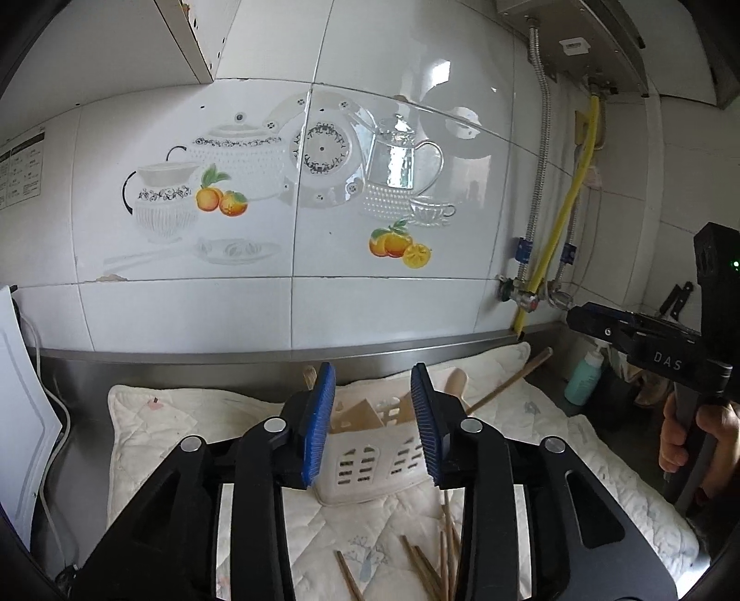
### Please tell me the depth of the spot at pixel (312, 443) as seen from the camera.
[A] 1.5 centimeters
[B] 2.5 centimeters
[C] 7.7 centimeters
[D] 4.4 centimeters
C

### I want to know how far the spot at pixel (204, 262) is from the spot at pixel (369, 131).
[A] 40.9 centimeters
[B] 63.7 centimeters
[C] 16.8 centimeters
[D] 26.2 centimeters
D

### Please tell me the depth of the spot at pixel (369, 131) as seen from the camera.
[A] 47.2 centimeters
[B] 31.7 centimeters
B

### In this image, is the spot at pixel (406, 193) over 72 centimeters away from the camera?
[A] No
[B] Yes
A

